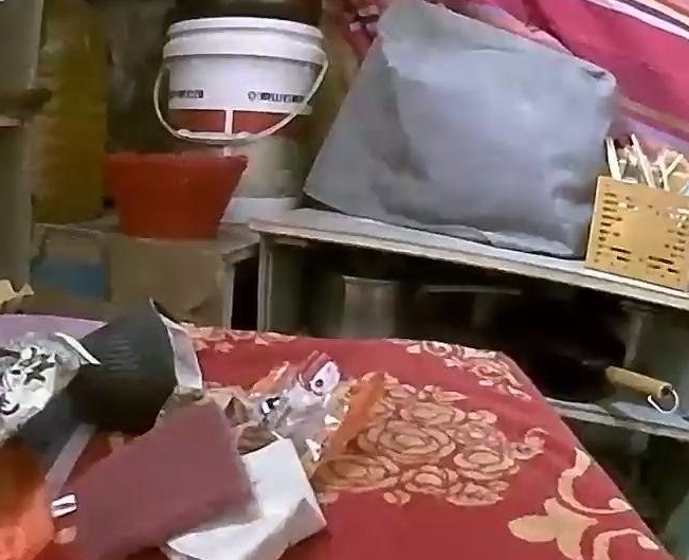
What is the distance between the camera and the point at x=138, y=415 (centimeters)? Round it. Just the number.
37

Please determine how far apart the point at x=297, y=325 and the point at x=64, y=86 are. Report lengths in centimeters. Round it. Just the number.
58

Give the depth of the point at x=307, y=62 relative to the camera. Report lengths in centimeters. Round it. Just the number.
114

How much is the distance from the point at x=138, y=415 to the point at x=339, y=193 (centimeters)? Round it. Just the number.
81

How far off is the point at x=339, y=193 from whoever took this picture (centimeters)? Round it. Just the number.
114

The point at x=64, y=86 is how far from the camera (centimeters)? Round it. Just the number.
101

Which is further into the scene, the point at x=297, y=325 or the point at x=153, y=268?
point at x=297, y=325

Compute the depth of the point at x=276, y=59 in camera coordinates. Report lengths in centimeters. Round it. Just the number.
110

